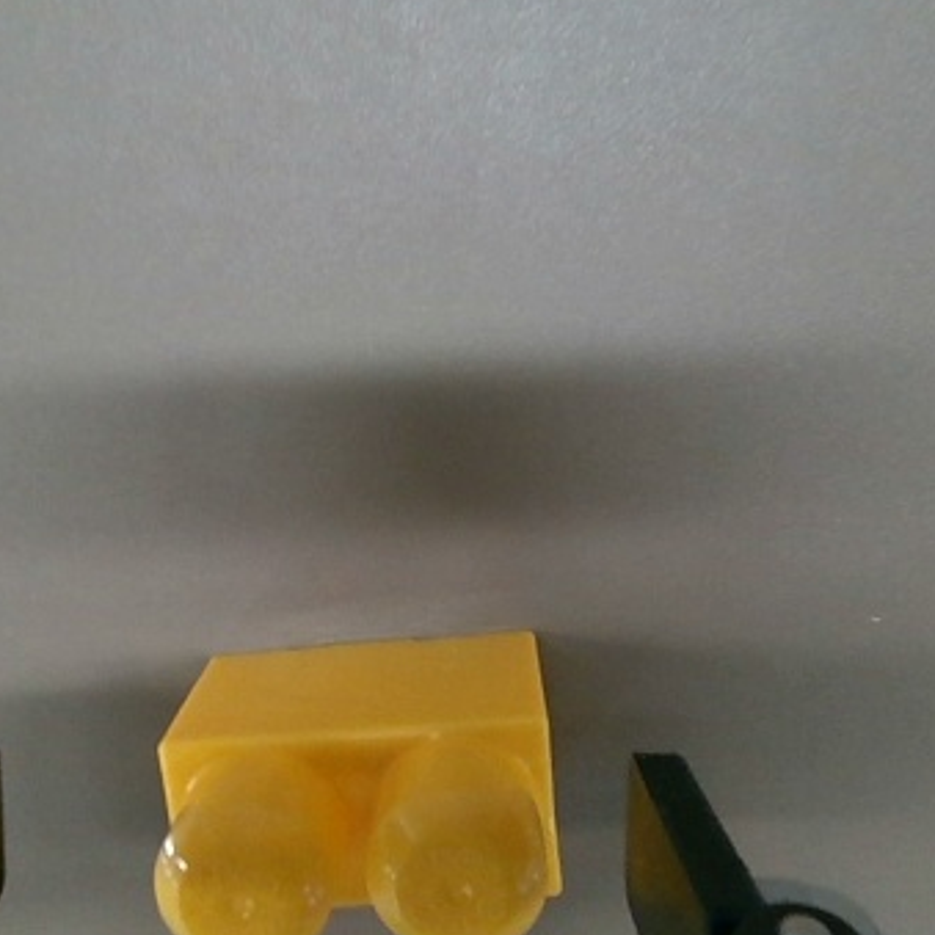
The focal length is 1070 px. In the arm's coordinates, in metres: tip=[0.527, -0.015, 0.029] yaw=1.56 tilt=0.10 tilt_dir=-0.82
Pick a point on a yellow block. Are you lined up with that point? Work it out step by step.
Yellow block: pixel (359, 790)
Spot straight below the gripper: (325, 755)
Offset right in the image ≈ 0.005 m
Offset up in the image ≈ -0.006 m
Image right, in the arm's axes = (cos(yaw), sin(yaw)) = (cos(1.56), sin(1.56)) = (0.011, 1.000)
Image up, in the arm's axes = (-sin(yaw), cos(yaw)) = (-1.000, 0.011)
Move = offset right * image right + offset up * image up = 0.005 * (0.011, 1.000) + (-0.006) * (-1.000, 0.011) = (0.006, 0.005) m
Target = tip + move = (0.527, -0.015) + (0.006, 0.005) = (0.533, -0.010) m
Distance to move = sqrt(0.006^2 + 0.005^2) = 0.008 m
Lined up (within 0.02 m)? 0.008 < 0.02, so yes
